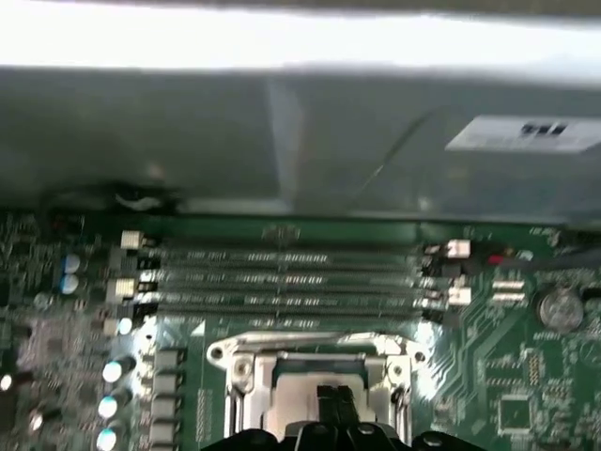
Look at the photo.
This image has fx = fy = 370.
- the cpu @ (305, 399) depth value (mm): 162
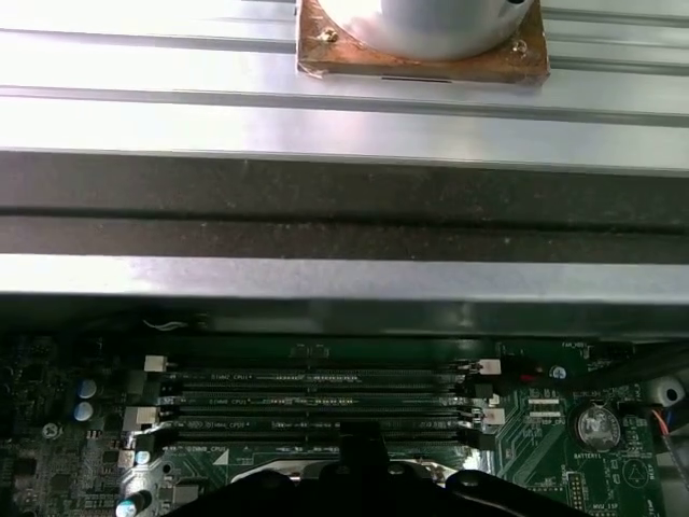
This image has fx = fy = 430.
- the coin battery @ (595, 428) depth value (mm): 192
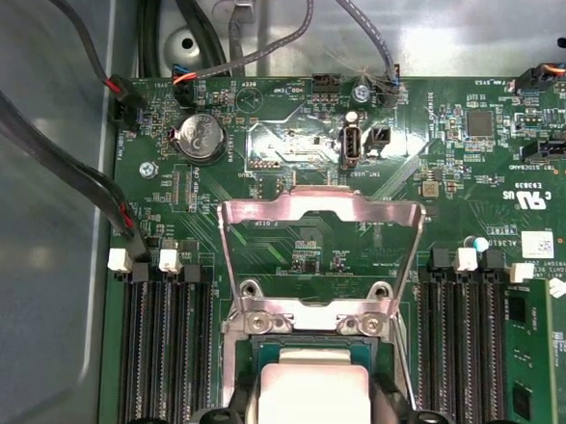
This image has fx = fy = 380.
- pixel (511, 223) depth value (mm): 160
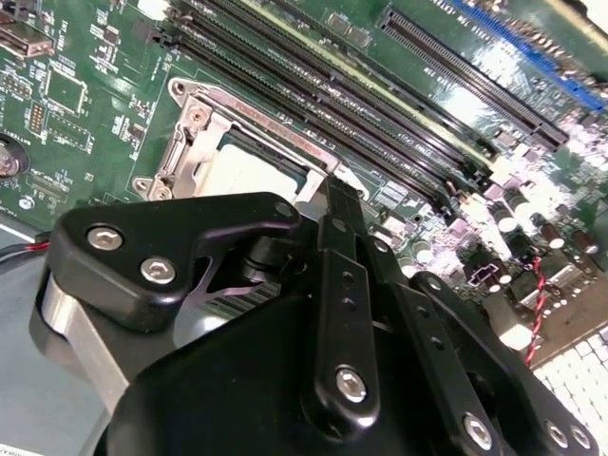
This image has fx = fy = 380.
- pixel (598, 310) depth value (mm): 170
